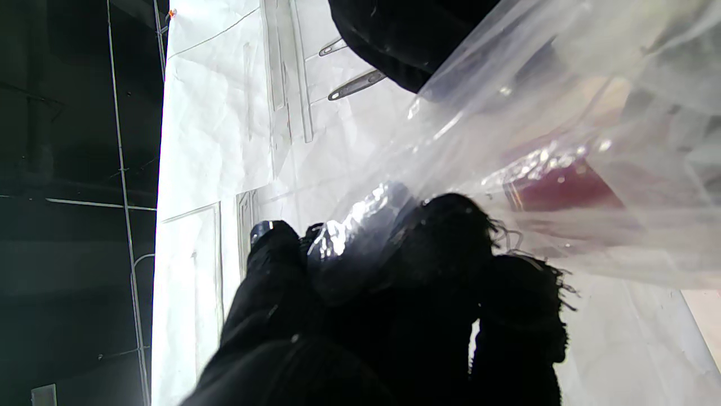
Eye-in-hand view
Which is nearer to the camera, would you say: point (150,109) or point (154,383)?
point (154,383)
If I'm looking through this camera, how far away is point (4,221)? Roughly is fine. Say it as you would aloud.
one hundred thirty-eight centimetres
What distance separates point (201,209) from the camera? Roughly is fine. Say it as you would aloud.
sixty-nine centimetres
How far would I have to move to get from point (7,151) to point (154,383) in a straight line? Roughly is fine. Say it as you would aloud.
one hundred sixty-three centimetres
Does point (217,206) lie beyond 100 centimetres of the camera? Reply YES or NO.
NO
